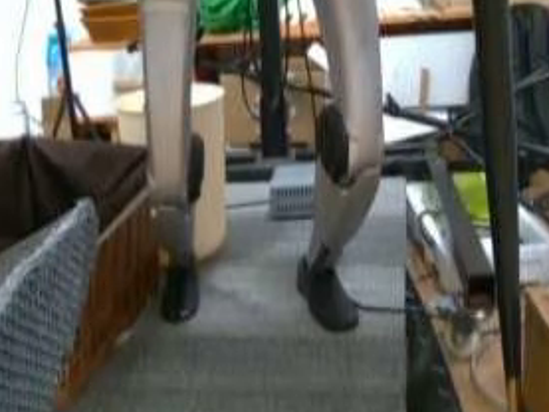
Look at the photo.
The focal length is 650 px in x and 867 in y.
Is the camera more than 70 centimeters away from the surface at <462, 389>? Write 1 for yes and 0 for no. 1
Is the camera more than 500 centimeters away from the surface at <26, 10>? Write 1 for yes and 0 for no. 0
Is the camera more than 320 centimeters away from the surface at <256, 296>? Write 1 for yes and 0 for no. 0
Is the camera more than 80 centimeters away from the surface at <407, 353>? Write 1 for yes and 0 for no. 1
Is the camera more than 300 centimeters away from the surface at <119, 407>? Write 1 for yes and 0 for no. 0
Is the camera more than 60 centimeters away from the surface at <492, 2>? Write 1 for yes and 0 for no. 1
